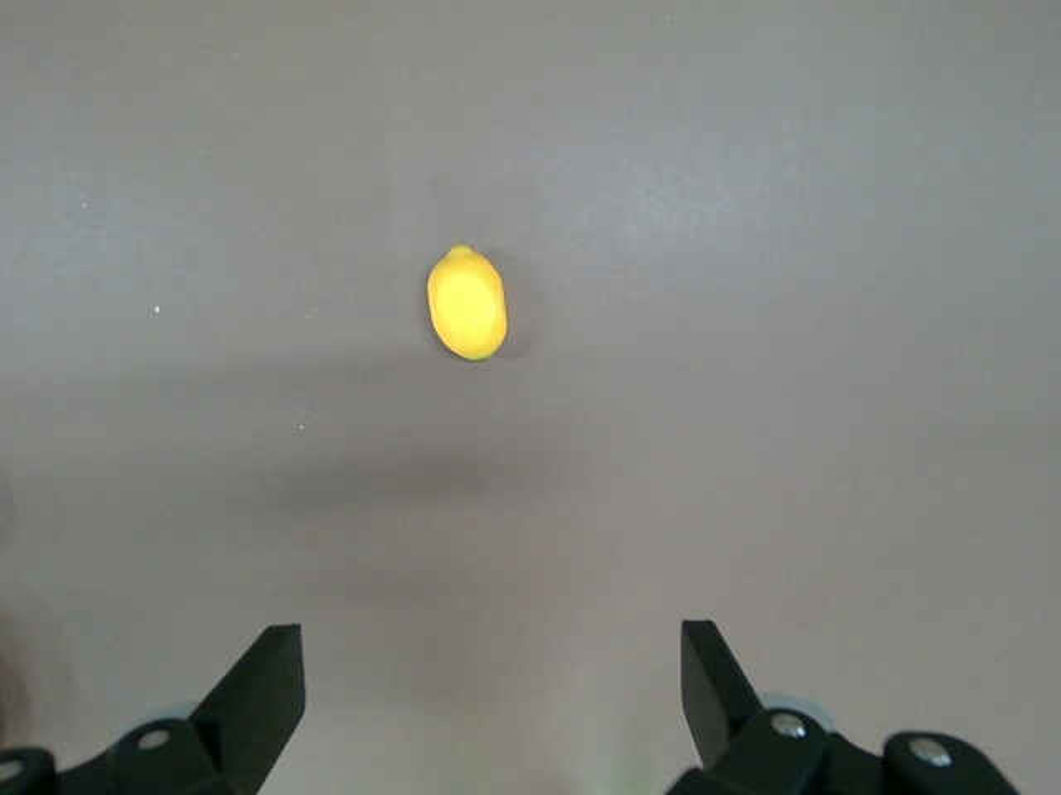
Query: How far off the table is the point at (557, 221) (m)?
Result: 0.000
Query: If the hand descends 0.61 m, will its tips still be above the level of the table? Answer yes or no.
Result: No.
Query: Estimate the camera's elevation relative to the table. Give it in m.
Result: 0.549
